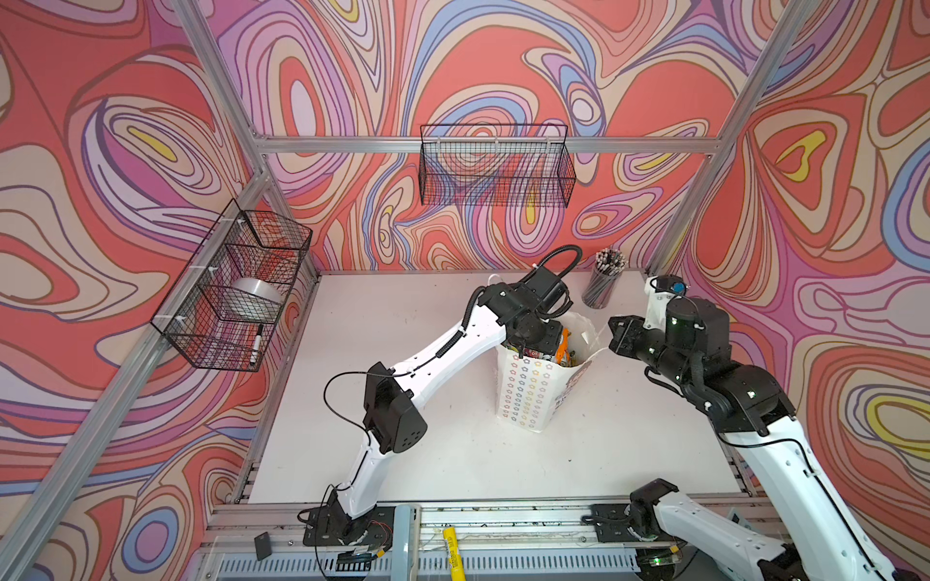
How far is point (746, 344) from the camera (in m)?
0.857
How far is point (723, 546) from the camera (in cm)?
51.3
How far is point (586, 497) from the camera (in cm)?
79.9
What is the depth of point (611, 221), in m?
1.144
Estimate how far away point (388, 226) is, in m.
1.142
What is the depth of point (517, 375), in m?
0.753
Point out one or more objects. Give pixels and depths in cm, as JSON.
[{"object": "yellow handled tool", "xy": [449, 533], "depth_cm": 71.9}, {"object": "aluminium frame rail", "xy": [426, 144], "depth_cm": 90.1}, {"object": "cup of striped straws", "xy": [611, 263], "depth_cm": 101.6}]
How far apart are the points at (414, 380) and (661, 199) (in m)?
0.980
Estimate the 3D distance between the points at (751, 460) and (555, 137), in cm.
81.4
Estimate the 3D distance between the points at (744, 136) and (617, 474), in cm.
87.6
